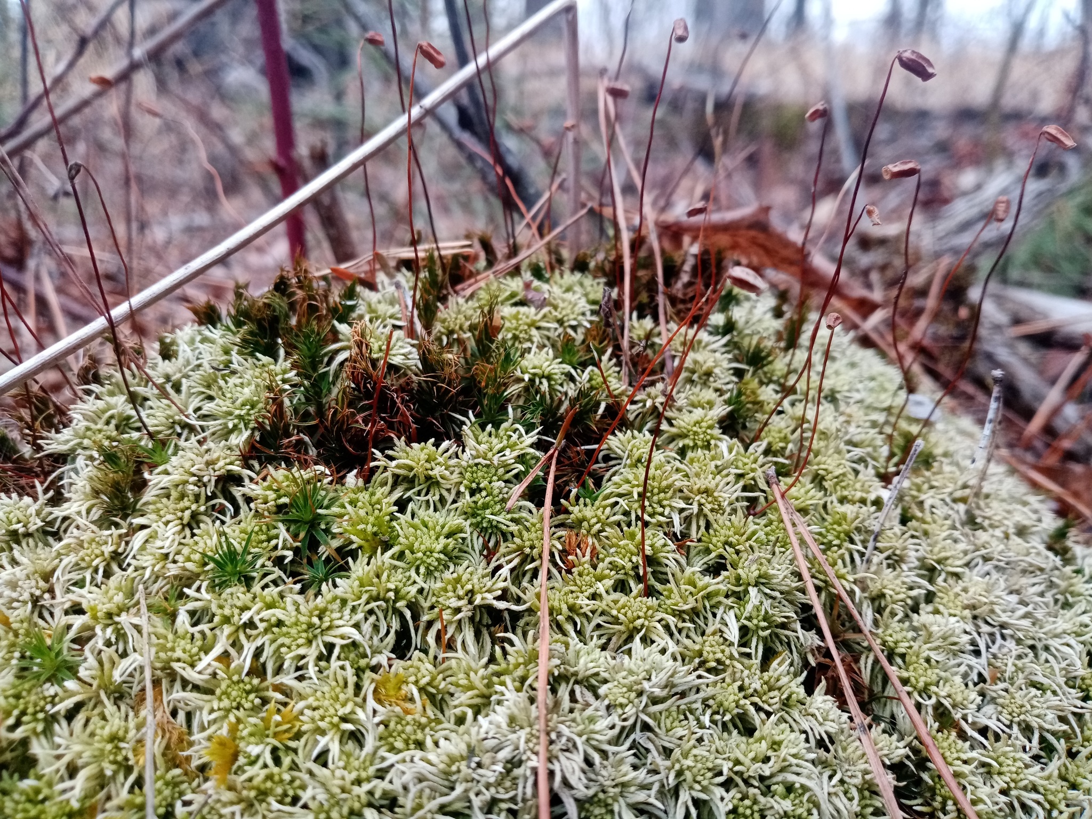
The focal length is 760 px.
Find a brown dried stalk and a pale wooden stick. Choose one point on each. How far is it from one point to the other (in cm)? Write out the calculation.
Brown dried stalk: at (655, 250), depth ≈ 15.4 cm
Pale wooden stick: at (620, 229), depth ≈ 16.5 cm
Offset in the image plane ≈ 0.9 cm
Depth offset = 16.5 − 15.4 = 1.1 cm
Straight-line distance = √(offset in the image plane² + depth offset²) = √(0.9² + 1.1²) = 1.4 cm
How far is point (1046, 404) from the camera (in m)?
0.209
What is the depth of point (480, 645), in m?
0.110
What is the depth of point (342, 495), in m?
0.117
